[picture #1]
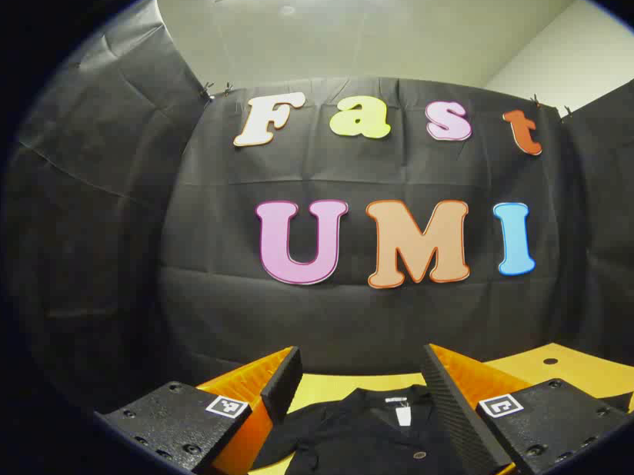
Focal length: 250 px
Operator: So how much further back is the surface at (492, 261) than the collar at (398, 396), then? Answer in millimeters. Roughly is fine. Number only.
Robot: 224
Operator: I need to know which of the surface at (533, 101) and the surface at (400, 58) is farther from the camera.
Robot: surface at (400, 58)
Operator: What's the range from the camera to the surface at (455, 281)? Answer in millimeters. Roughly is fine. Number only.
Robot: 789
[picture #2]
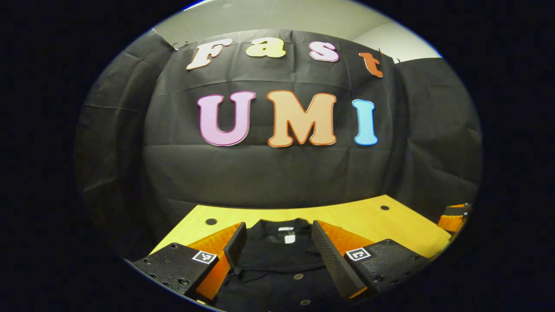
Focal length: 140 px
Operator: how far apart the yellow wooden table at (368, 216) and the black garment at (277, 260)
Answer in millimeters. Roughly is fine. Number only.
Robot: 360
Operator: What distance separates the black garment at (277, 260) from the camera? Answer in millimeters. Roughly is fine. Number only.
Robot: 215
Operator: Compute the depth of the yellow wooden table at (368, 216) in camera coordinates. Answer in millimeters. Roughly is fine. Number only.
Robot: 367
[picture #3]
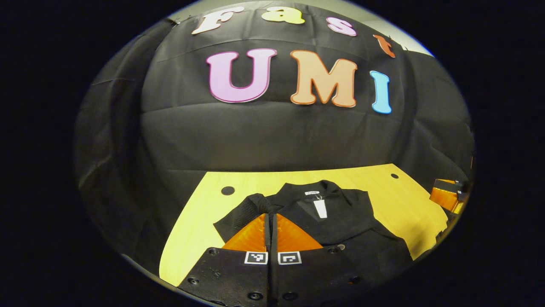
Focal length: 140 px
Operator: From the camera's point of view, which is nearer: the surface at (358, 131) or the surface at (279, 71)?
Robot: surface at (279, 71)
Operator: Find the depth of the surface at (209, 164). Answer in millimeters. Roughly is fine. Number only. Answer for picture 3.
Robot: 436
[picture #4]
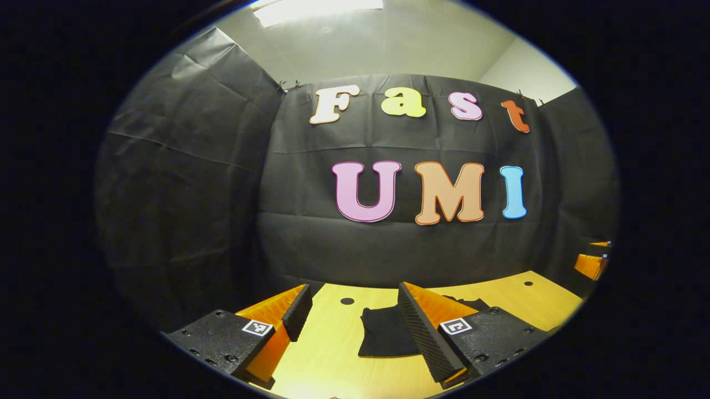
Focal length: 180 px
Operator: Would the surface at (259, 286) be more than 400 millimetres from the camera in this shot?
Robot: Yep
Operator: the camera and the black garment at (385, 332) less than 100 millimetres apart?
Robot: Nope
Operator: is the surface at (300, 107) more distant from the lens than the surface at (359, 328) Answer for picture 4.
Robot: Yep
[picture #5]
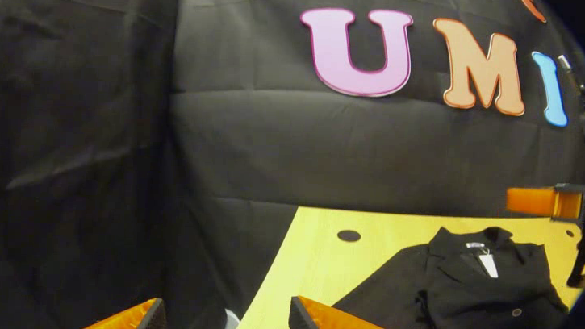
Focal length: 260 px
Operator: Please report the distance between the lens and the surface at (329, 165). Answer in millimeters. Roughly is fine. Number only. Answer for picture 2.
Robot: 471
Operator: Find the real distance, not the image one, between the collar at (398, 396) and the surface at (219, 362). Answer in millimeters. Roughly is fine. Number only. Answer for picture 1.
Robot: 737
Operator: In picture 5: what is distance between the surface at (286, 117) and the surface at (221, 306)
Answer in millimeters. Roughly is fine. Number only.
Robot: 978
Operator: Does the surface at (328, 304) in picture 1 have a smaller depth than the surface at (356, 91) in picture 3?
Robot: Nope
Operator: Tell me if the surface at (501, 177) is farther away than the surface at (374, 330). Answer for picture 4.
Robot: Yep
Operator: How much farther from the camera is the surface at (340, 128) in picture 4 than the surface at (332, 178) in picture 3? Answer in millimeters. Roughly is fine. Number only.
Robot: 191
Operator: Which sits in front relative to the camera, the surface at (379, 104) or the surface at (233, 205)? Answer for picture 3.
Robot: surface at (233, 205)
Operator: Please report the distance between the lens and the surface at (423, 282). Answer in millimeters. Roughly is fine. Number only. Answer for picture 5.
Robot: 400
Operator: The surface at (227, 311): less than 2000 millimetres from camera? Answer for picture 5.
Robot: Yep
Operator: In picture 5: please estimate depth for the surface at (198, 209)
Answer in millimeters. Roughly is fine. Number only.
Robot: 946
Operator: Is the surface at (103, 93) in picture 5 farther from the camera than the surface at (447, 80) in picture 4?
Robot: Nope
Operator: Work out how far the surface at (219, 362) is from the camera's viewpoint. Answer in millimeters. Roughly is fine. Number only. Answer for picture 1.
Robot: 869
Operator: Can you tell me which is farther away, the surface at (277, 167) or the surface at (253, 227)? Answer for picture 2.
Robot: surface at (277, 167)
